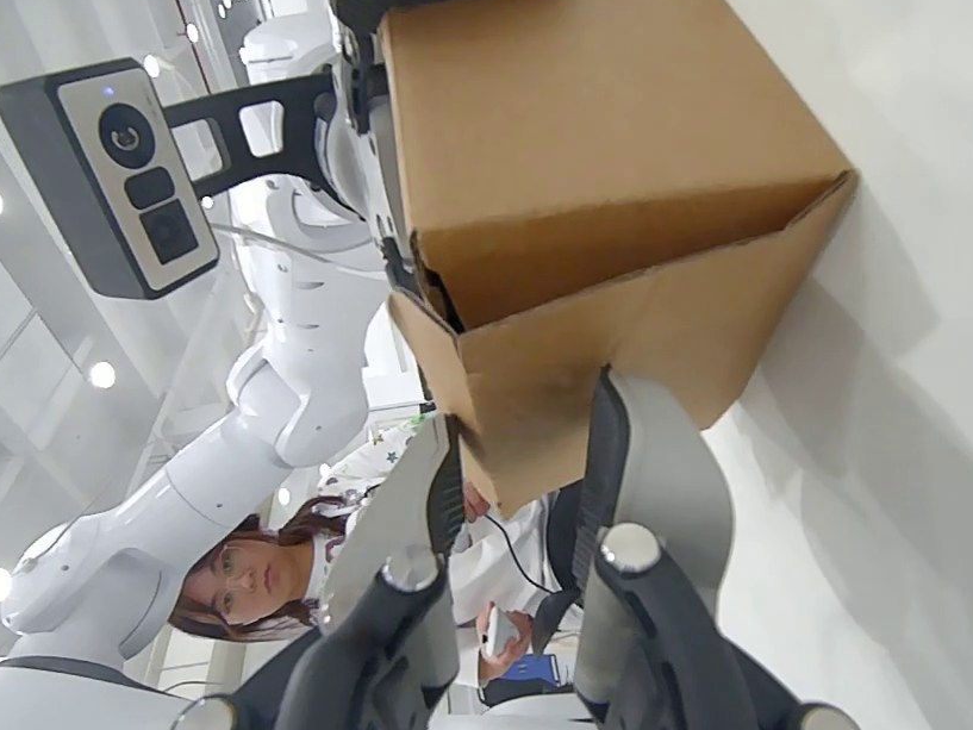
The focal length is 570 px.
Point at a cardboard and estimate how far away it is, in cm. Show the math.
Pixel: (618, 183)
Edge pixels: (418, 276), (806, 108)
Apparent size = √((806 - 418)² + (276 - 108)²) = 423 px
Actual size ≈ 8.3 cm
Distance from the camera = focal length · actual size / apparent size = 570 · 8.3 / 423 = 11.2 cm
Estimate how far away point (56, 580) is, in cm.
48.5
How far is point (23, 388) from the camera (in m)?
4.150
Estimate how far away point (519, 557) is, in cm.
93.7
